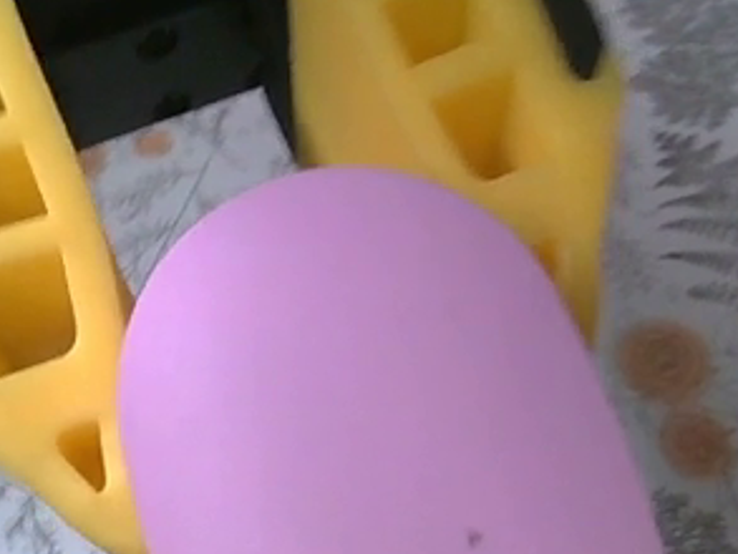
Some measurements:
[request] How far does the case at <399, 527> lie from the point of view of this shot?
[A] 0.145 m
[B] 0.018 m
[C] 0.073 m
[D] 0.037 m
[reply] [C]
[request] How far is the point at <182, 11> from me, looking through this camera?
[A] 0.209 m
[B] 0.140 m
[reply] [B]
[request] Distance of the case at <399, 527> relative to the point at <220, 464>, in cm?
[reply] 1.4 cm
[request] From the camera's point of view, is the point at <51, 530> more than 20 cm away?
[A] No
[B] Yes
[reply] [B]
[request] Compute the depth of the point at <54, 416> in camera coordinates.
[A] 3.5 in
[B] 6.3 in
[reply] [A]
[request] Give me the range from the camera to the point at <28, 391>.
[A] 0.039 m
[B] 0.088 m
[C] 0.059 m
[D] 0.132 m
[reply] [B]
